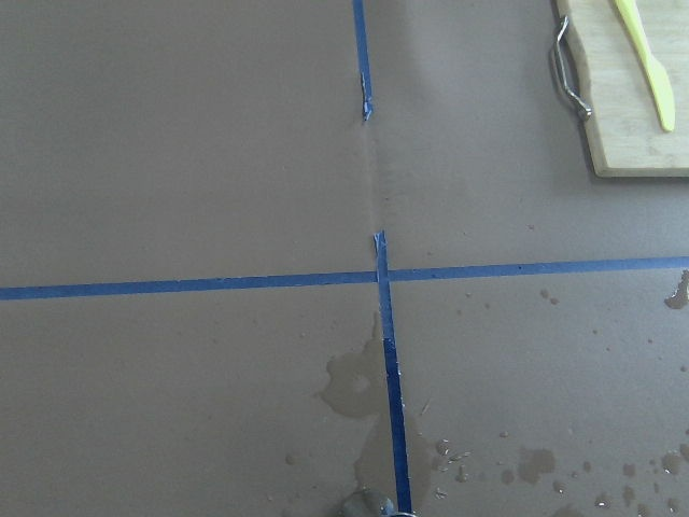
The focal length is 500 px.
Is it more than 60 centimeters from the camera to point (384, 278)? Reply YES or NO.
NO.

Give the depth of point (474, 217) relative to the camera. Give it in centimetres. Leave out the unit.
44.7

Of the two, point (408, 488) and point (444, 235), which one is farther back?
point (444, 235)

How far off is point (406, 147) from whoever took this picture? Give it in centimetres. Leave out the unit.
46.1

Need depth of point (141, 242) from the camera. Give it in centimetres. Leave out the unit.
41.0

